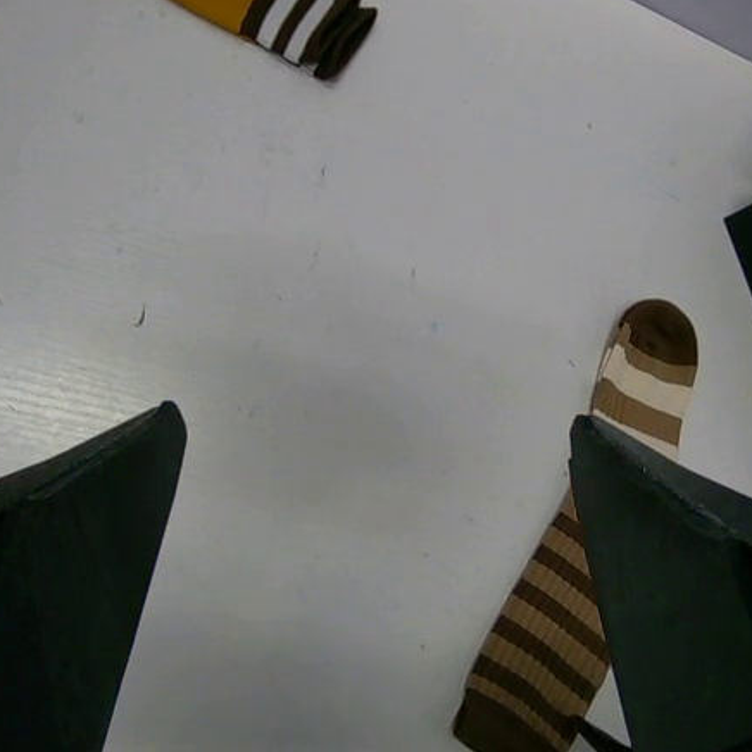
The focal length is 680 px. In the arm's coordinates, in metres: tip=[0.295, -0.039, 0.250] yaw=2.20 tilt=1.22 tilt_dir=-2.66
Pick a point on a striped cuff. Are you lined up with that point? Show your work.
Striped cuff: pixel (313, 23)
Going straight down, the gripper lands at: (220, 501)
Gap right in the image ≈ 0.027 m
Gap up in the image ≈ 0.309 m
Image right, in the arm's axes = (cos(yaw), sin(yaw)) = (cos(2.20), sin(2.20)) = (-0.589, 0.808)
Image up, in the arm's axes = (-sin(yaw), cos(yaw)) = (-0.808, -0.589)
Move = gap right · image right + gap up · image up = 0.027 · (-0.589, 0.808) + 0.309 · (-0.808, -0.589) = (-0.266, -0.160) m
Target = tip + move = (0.295, -0.039) + (-0.266, -0.160) = (0.029, -0.199) m
Distance to move = √((-0.266)² + (-0.160)²) = 0.310 m
Lined up (within 0.02 m)? 0.310 ≥ 0.02, so no
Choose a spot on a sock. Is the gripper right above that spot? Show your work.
Sock: pixel (538, 670)
Going straight down, the gripper lands at: (220, 501)
Gap right in the image ≈ 0.192 m
Gap up in the image ≈ -0.089 m
Image right, in the arm's axes = (cos(yaw), sin(yaw)) = (cos(2.20), sin(2.20)) = (-0.589, 0.808)
Image up, in the arm's axes = (-sin(yaw), cos(yaw)) = (-0.808, -0.589)
Move = gap right · image right + gap up · image up = 0.192 · (-0.589, 0.808) + (-0.089) · (-0.808, -0.589) = (-0.041, 0.208) m
Target = tip + move = (0.295, -0.039) + (-0.041, 0.208) = (0.254, 0.169) m
Distance to move = √((-0.041)² + 0.208²) = 0.212 m
Lined up (within 0.02 m)? 0.212 ≥ 0.02, so no
